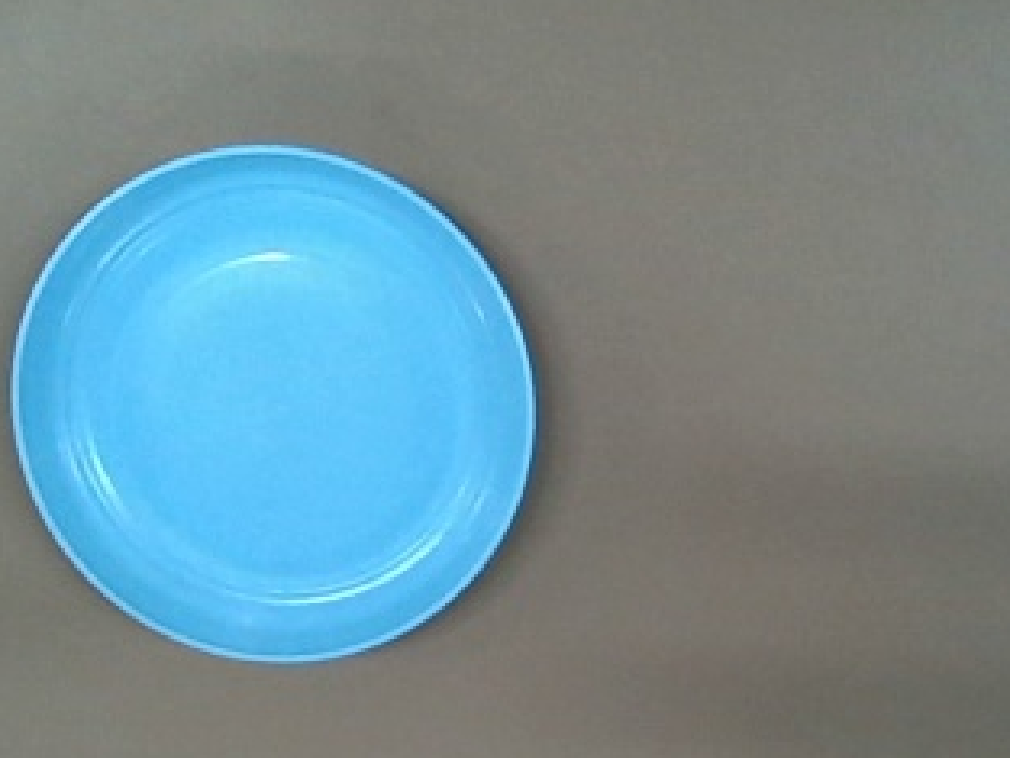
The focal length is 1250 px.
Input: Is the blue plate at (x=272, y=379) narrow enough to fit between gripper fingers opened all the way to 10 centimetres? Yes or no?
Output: no
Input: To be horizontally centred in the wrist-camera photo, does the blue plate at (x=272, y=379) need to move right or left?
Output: right
